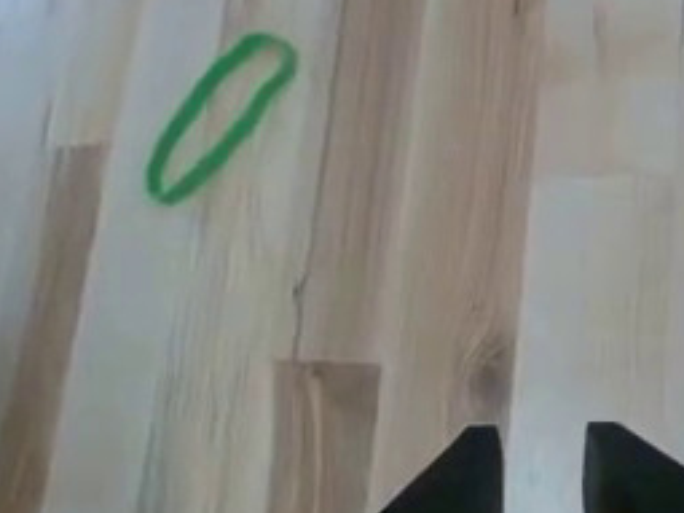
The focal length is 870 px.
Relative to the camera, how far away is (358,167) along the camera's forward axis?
30.0cm

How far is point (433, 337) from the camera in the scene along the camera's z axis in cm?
26.7

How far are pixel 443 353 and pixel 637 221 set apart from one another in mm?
70

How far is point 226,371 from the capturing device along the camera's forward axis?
0.992 feet

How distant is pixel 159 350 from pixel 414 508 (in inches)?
9.87

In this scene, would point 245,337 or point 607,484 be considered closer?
point 607,484

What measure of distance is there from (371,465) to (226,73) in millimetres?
162

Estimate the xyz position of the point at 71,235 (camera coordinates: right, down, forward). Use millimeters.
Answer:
(-104, -8, 360)

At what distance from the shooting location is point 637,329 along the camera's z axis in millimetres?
235

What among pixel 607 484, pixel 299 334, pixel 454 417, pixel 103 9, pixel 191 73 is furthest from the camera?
pixel 103 9

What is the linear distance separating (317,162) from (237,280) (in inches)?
1.96

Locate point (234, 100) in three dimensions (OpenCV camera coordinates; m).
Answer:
(-0.038, -0.057, 0.337)

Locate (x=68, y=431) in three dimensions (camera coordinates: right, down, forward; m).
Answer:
(-0.099, 0.064, 0.331)

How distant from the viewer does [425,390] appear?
0.863ft

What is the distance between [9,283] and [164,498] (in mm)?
122

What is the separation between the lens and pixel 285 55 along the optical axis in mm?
331

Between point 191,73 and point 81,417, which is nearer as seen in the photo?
point 81,417

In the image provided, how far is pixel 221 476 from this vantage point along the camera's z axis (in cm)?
29.1

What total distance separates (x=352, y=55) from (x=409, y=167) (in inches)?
2.06

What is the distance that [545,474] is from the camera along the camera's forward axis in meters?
0.236

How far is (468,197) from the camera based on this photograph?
275 millimetres

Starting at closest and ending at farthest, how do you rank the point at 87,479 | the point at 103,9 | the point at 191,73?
the point at 87,479, the point at 191,73, the point at 103,9

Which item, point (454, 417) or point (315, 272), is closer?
point (454, 417)
